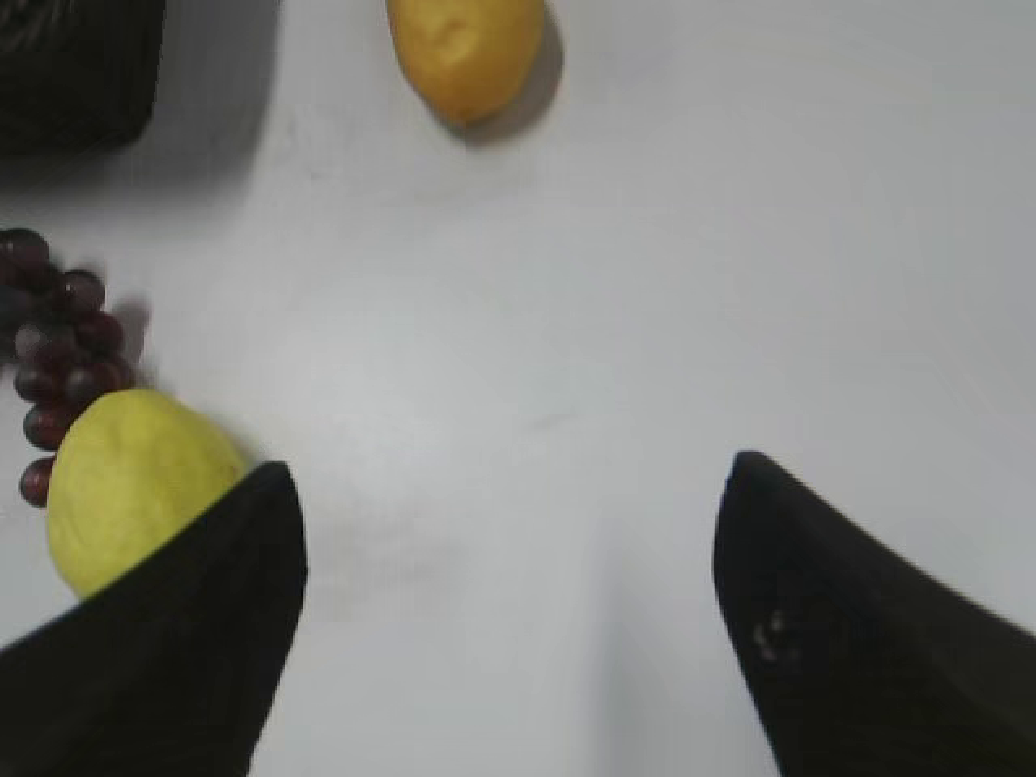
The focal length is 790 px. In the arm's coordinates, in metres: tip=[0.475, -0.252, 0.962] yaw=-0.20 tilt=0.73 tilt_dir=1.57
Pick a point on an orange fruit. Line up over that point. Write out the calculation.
Orange fruit: at (465, 54)
Where the gripper would land: (589, 560)
Gap right in the picture ≈ -0.038 m
Gap up in the picture ≈ 0.187 m
Picture right, in the arm's axes = (cos(yaw), sin(yaw)) = (cos(-0.20), sin(-0.20)) = (0.980, -0.199)
Picture up, in the arm's axes = (-sin(yaw), cos(yaw)) = (0.199, 0.980)
Move = gap right × picture right + gap up × picture up = -0.038 × (0.980, -0.199) + 0.187 × (0.199, 0.980) = (0.000, 0.191) m
Goal = tip + move = (0.475, -0.252) + (0.000, 0.191) = (0.475, -0.061) m
Length of the move = √(0.000² + 0.191²) = 0.191 m
Lined up already (within 0.02 m)? 0.191 ≥ 0.02, so no
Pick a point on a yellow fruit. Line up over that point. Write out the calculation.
Yellow fruit: at (131, 488)
Where the gripper would land: (589, 560)
Gap right in the picture ≈ -0.138 m
Gap up in the picture ≈ 0.023 m
Picture right, in the arm's axes = (cos(yaw), sin(yaw)) = (cos(-0.20), sin(-0.20)) = (0.980, -0.199)
Picture up, in the arm's axes = (-sin(yaw), cos(yaw)) = (0.199, 0.980)
Move = gap right × picture right + gap up × picture up = -0.138 × (0.980, -0.199) + 0.023 × (0.199, 0.980) = (-0.131, 0.050) m
Goal = tip + move = (0.475, -0.252) + (-0.131, 0.050) = (0.344, -0.202) m
Length of the move = √((-0.131)² + 0.050²) = 0.140 m
Lined up already (within 0.02 m)? 0.140 ≥ 0.02, so no
